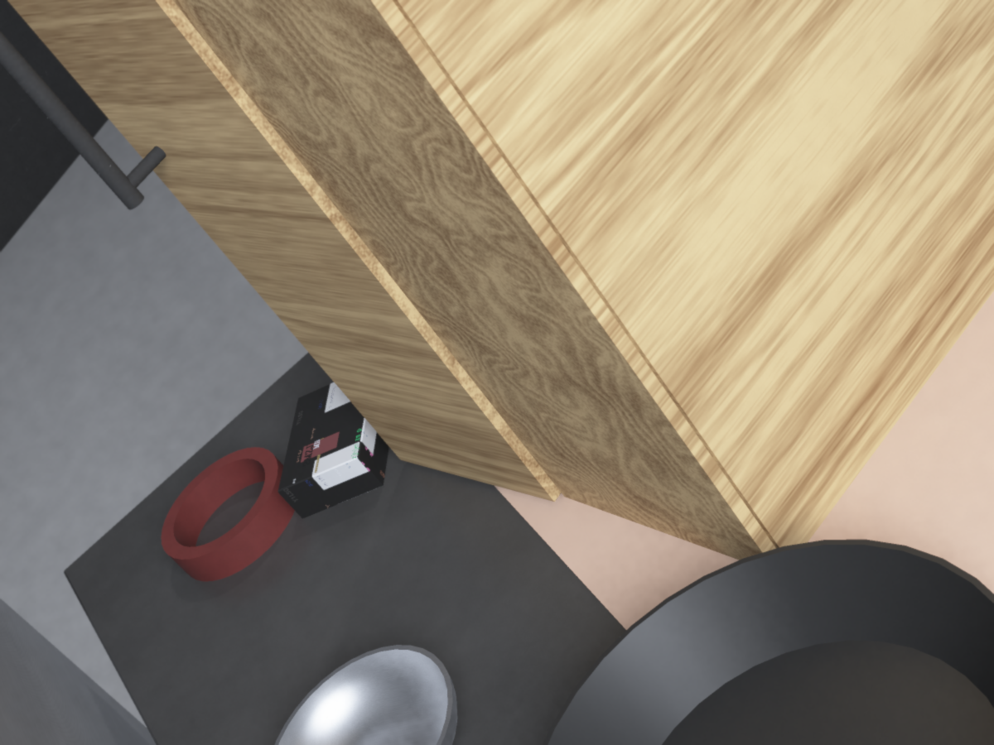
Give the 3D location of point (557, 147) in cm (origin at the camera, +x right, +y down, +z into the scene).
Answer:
(2.5, -9.4, 70.4)

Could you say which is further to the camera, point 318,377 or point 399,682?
point 318,377

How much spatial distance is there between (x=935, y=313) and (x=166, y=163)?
1.383 feet

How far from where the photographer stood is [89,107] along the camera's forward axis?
4.367 m

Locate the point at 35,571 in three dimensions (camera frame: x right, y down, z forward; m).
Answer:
(-0.806, 0.348, 2.930)

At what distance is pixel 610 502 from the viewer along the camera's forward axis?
0.922 m

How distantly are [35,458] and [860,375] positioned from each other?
103.68 inches

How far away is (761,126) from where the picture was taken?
773 mm

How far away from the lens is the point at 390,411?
1021 mm

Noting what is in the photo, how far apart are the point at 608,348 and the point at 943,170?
0.223 metres

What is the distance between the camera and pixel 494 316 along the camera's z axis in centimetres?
81.9

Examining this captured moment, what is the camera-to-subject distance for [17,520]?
3.100 metres

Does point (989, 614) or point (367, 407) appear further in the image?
point (367, 407)

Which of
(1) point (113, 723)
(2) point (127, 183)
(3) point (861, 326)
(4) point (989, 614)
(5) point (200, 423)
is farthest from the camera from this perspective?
(5) point (200, 423)

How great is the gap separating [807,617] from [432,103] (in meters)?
0.301

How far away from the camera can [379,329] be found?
3.029 ft

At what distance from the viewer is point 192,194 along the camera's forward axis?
938mm

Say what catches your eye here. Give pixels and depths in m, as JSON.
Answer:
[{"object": "box", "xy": [330, 454], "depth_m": 1.085}]
